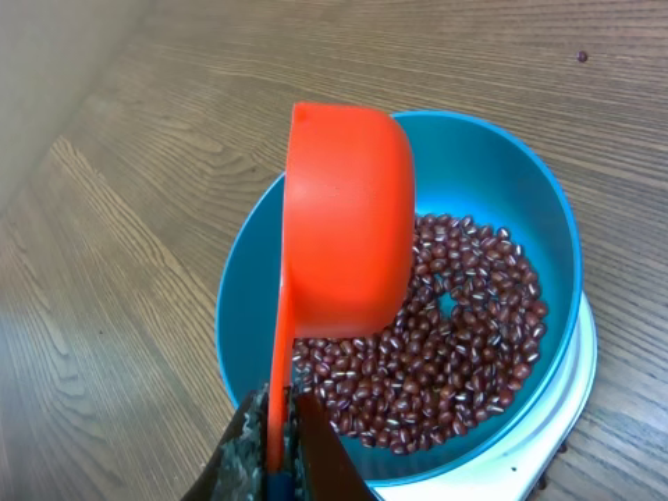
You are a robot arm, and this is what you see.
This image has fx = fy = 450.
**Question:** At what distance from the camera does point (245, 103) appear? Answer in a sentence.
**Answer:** The depth is 496 mm.

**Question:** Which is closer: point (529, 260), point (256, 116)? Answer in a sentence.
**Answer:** Point (529, 260) is closer to the camera.

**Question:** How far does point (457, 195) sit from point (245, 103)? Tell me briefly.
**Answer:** Roughly 326 mm in a straight line.

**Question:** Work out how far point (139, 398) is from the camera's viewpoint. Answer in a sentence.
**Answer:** It's about 384 mm away.

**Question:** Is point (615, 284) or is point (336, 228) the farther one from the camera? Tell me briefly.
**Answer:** Looks like point (615, 284).

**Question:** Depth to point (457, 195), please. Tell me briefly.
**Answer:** About 249 mm.

